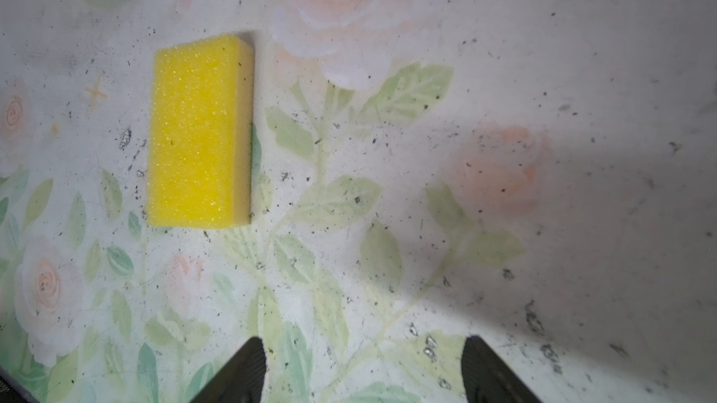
what in-plane offset gets the end effector aligned with the yellow sponge at (203, 86) in the wrist cam view
Left 10.1 cm and up 6.6 cm.
Give the depth of the yellow sponge at (203, 86) relative to the camera.
17.8 cm.
